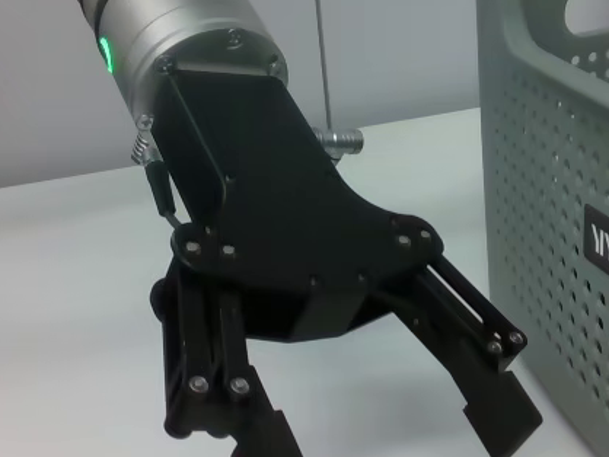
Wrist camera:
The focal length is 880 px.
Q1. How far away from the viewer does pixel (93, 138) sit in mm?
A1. 726 millimeters

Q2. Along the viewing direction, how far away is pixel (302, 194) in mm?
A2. 278 millimeters

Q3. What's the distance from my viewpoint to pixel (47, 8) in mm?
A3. 673 millimeters

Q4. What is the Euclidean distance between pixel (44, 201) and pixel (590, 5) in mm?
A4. 474 millimeters

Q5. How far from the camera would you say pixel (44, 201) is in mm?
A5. 664 millimeters

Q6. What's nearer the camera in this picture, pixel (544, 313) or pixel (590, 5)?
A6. pixel (544, 313)

